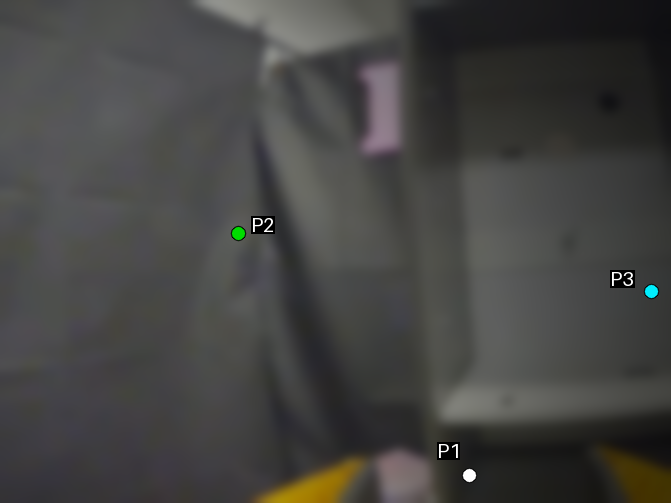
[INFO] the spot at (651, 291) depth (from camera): 629 mm
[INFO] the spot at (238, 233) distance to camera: 1338 mm
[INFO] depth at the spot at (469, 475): 658 mm
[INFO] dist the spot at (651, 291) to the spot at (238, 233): 1097 mm
